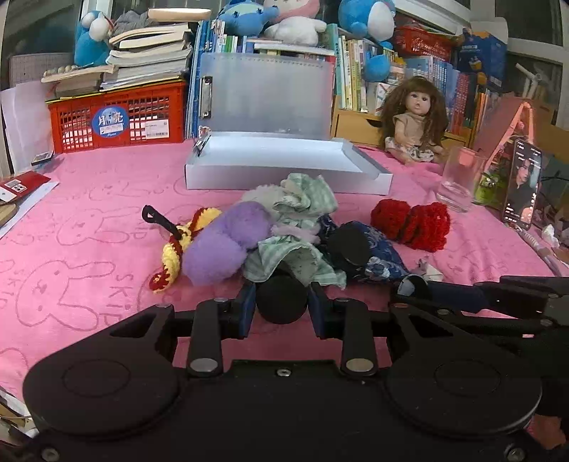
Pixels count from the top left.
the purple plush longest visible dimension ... 73 mm.
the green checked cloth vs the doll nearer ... The green checked cloth.
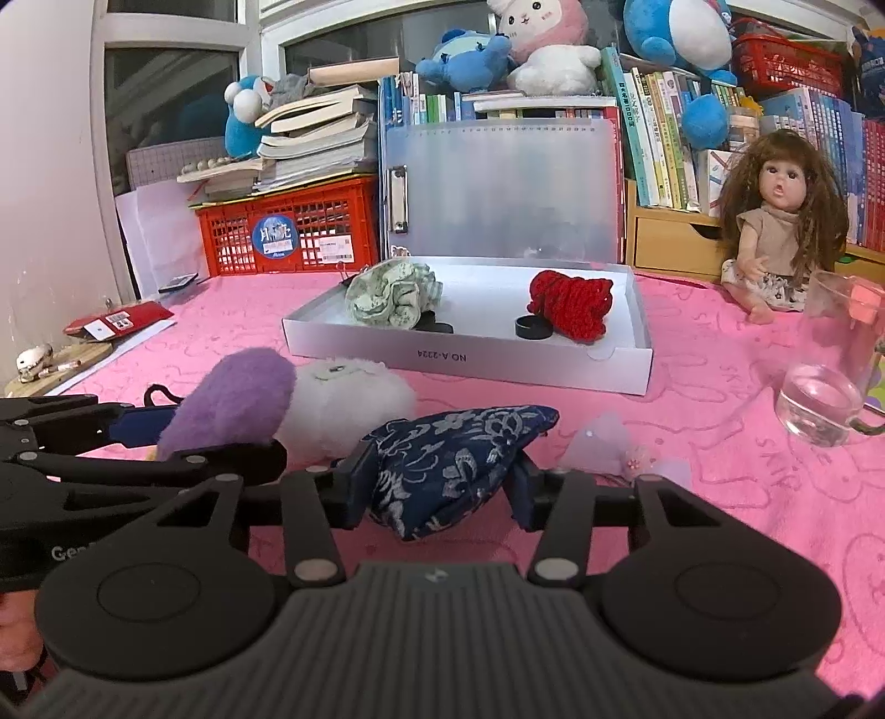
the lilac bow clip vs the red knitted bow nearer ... The lilac bow clip.
